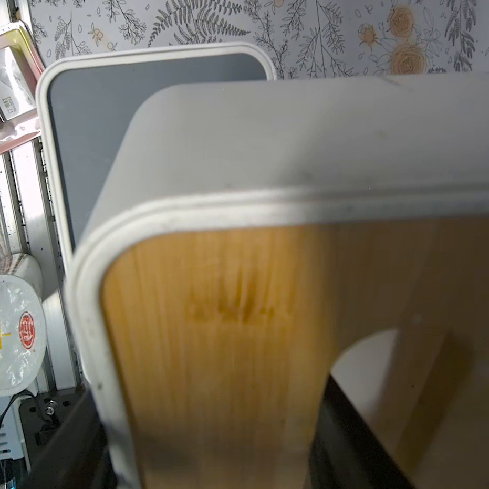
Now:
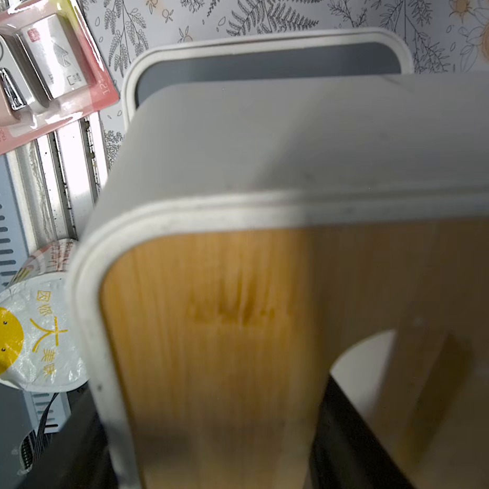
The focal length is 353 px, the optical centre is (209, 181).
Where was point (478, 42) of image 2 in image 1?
[387, 67]
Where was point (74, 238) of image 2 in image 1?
[28, 252]
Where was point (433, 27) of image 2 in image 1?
[346, 55]
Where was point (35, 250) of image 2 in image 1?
out of view
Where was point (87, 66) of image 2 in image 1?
hidden
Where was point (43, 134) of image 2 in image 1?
out of view
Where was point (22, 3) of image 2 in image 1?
out of view
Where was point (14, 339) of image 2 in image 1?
out of view
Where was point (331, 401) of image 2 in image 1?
on the gripper
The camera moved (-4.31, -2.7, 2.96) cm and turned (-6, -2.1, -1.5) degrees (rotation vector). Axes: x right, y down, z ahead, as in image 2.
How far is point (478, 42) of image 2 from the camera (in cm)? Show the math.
In image 1: (387, 67)
Lens distortion: small, but non-square pixels can throw off triangulation
Depth by eye ≈ 33.1 cm
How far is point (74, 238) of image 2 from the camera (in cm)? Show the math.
In image 1: (28, 252)
Lens distortion: small, but non-square pixels can throw off triangulation
Depth by eye ≈ 35.2 cm
